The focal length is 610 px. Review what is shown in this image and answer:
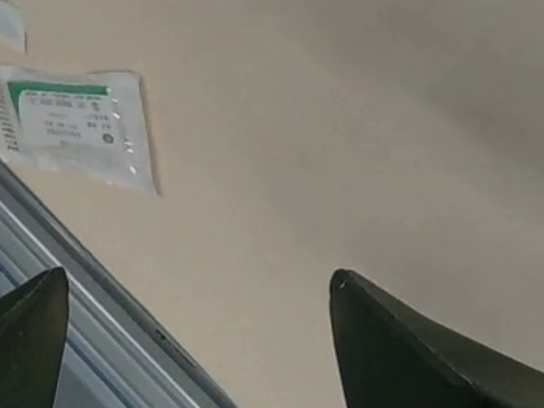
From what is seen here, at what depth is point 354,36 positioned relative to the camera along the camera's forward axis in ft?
0.644

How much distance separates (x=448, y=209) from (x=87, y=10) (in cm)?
17.1

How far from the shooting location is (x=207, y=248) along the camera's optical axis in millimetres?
279

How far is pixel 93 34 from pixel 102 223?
10.3cm

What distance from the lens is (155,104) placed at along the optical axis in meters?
0.259

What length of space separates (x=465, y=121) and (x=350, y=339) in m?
0.088

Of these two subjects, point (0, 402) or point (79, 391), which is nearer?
point (0, 402)

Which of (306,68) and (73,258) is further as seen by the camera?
(73,258)

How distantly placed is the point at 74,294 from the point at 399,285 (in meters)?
0.230

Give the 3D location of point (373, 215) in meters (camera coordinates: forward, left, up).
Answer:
(0.222, -0.035, -0.004)

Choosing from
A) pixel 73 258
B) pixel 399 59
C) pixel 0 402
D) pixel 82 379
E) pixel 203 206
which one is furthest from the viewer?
pixel 82 379

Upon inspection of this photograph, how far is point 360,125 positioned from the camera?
209mm

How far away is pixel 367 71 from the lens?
0.199 m

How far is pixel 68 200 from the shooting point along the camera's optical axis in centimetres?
32.6

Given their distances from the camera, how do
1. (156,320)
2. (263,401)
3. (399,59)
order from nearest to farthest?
(399,59), (263,401), (156,320)

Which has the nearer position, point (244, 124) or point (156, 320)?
point (244, 124)

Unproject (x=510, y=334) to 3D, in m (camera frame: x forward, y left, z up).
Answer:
(0.212, -0.079, -0.044)

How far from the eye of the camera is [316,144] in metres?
0.223

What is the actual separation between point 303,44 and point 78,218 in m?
0.180

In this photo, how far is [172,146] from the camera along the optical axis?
26.4cm

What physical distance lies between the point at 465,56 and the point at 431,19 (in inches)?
0.57

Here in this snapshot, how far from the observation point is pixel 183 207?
0.911ft

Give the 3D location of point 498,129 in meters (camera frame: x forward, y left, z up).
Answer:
(0.184, -0.065, 0.022)
